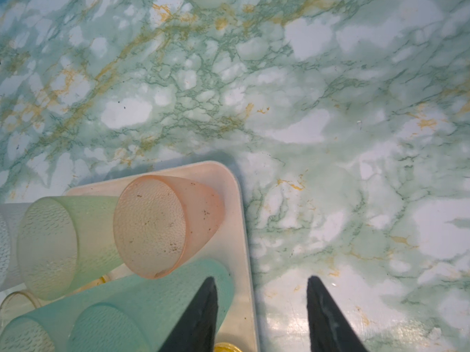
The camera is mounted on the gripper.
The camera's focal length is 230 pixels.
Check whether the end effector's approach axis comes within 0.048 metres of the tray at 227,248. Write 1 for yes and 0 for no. 0
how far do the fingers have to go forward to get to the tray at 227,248 That'd be 11.4 centimetres.
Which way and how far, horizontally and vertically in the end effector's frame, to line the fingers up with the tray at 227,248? You'd move 3.2 centimetres left and 10.1 centimetres down.
